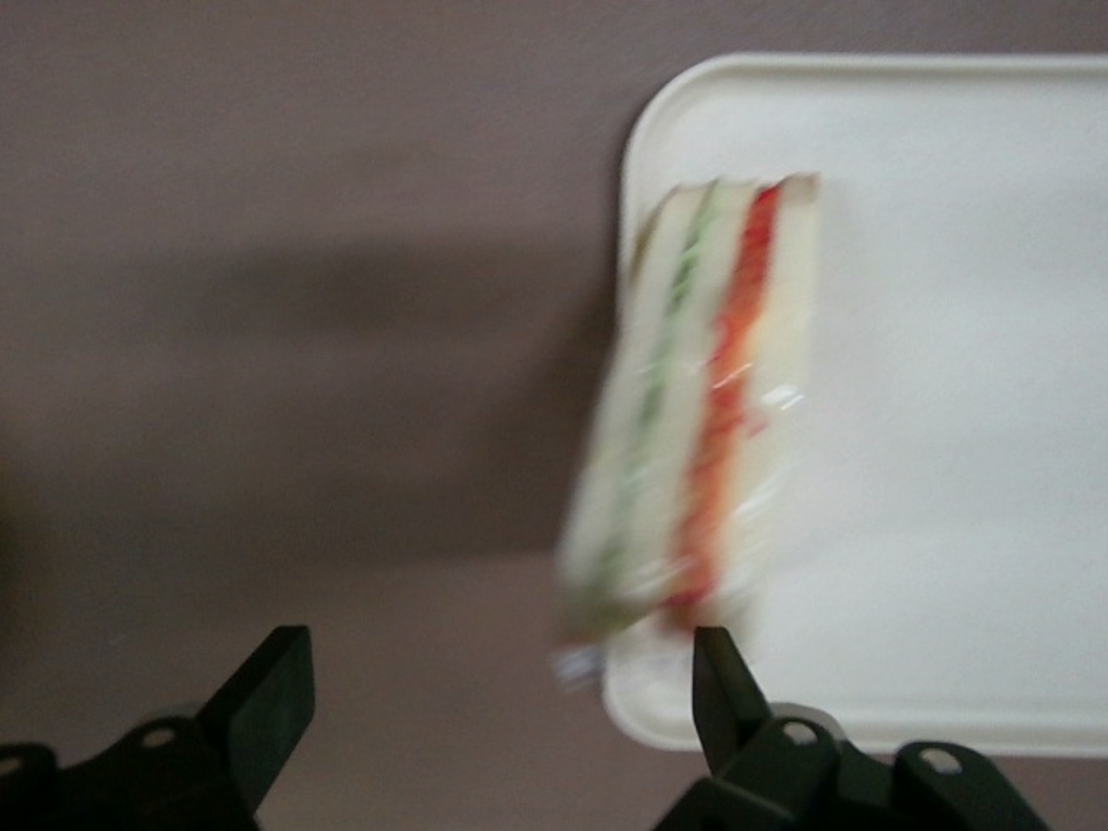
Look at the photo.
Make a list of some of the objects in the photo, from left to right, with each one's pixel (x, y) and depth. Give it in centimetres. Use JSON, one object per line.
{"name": "wrapped sandwich", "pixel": [682, 473], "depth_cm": 15.4}
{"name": "white tray", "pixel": [940, 572], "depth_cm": 27.2}

